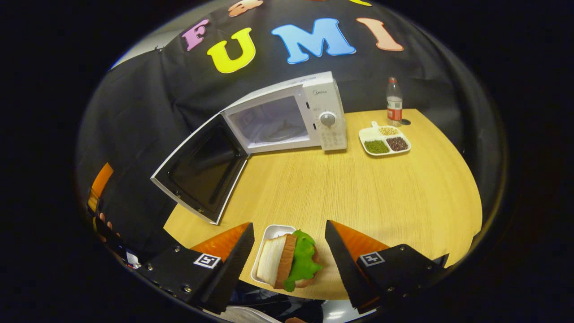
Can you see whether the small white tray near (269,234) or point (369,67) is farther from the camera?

point (369,67)

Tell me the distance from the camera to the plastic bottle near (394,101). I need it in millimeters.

around 362 millimeters

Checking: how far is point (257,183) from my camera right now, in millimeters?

around 455 millimeters

